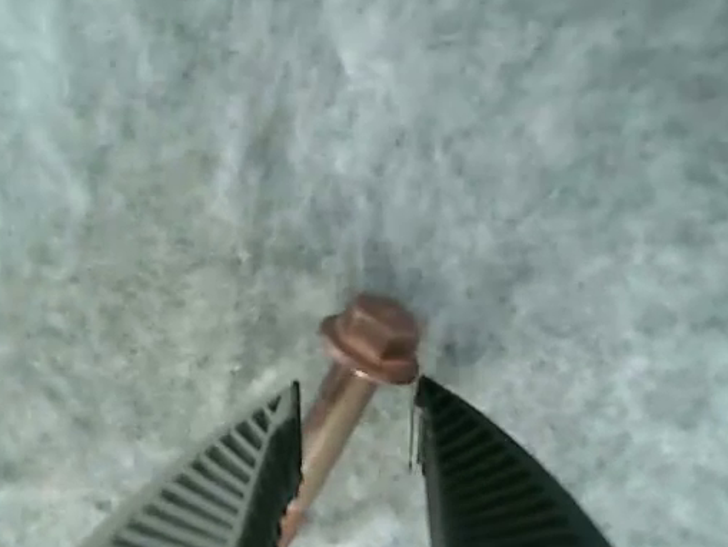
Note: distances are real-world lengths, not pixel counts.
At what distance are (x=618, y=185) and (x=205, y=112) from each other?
81 millimetres

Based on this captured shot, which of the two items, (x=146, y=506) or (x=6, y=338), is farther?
(x=6, y=338)

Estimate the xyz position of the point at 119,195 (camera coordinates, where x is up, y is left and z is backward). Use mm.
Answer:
(16, 52, -137)

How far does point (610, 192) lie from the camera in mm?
122

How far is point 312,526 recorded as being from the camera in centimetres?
15.4

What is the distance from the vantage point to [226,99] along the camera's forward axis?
0.420 feet

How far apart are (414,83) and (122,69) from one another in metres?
0.06

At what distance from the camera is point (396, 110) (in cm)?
12.3

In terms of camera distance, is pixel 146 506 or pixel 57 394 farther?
pixel 57 394

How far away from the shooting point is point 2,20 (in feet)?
0.43

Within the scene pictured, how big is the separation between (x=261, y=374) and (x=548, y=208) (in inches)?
2.80

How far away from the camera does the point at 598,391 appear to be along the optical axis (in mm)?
134

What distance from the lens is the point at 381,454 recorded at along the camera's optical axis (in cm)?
14.5

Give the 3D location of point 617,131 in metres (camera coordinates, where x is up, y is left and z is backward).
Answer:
(0.026, -0.046, -0.119)

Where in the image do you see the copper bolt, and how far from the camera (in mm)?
(343,413), 124 mm

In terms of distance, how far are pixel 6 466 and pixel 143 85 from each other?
0.10m

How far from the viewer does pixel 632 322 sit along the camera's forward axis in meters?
0.13
